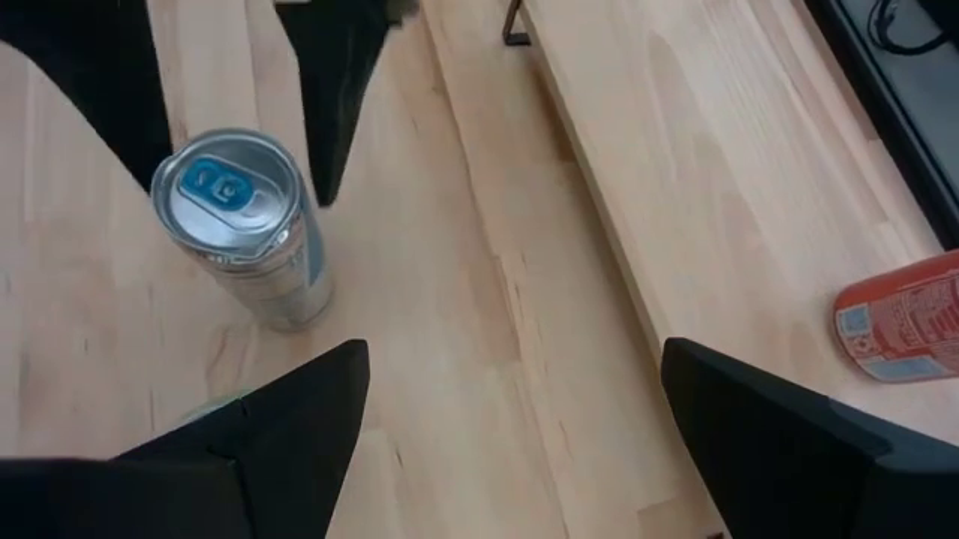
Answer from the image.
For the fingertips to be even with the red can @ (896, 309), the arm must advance 0.145 metres.
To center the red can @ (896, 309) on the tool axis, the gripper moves 0.220 metres to the right and 0.056 metres down.
